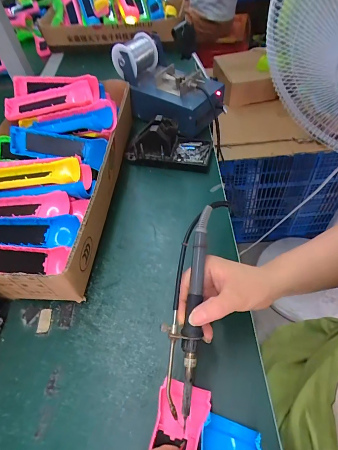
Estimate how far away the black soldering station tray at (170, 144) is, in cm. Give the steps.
Endpoints: (131, 140), (212, 151)
Actual span: about 14.8 cm
Span in pixels = sqrt((212 - 131)^2 + (151 - 140)^2) = 82 px
Focal length: about 270 px
Distance from the camera = focal length * actual span / span in pixels = 270 * 14.8 / 82 = 48.7 cm
